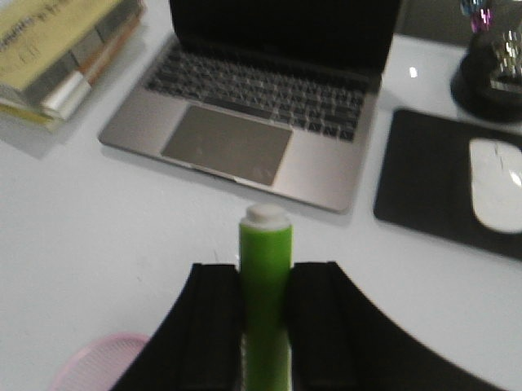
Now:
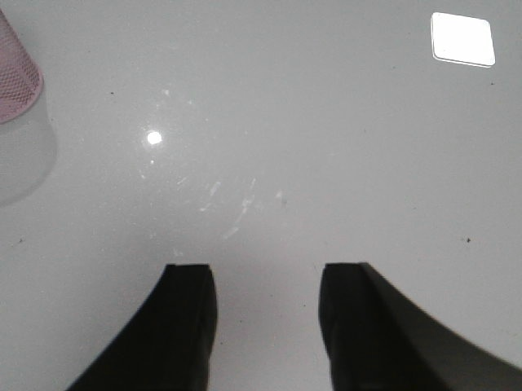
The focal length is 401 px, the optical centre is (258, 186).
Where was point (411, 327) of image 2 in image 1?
on the gripper
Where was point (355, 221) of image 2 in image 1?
out of view
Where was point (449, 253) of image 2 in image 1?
out of view
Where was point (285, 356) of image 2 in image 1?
out of view
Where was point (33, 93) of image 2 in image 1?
out of view
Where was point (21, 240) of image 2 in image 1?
out of view
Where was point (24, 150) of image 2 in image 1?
out of view
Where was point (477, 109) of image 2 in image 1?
out of view
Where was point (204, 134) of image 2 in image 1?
out of view
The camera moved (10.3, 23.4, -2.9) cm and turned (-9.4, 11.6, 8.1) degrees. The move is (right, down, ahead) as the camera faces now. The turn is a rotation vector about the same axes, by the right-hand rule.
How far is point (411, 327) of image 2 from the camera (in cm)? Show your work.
Match in image 1: it moves with the camera, so can't triangulate
Depth by eye ≈ 8.0 cm
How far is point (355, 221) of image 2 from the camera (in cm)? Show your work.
Match in image 1: out of view, so can't triangulate
Depth by eye ≈ 32.4 cm
